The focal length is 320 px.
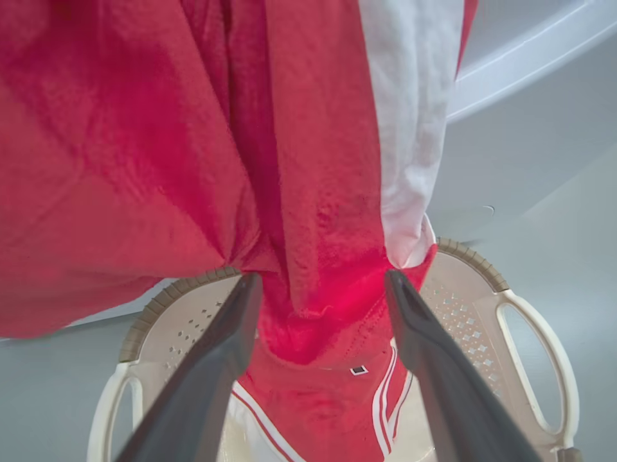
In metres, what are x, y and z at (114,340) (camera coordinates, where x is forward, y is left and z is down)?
(0.325, 0.202, 0.115)

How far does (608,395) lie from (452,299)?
29.7 cm

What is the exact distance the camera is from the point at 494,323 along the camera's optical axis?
0.715 feet

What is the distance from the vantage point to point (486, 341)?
0.736ft

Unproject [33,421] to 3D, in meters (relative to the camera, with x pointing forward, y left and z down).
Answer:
(0.286, 0.263, 0.182)

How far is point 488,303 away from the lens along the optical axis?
222 millimetres

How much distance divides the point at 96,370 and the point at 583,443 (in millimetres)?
530

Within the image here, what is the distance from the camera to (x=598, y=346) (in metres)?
0.365

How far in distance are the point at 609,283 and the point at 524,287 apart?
13.9 cm

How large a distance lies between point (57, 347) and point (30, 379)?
37 millimetres

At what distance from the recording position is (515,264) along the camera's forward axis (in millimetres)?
409

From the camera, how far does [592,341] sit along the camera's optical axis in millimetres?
368

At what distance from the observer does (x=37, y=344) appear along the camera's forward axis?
12.48 inches

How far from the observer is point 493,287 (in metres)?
0.218

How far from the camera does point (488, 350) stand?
0.728 feet

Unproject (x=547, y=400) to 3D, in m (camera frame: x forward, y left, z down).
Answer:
(0.331, -0.273, 0.194)
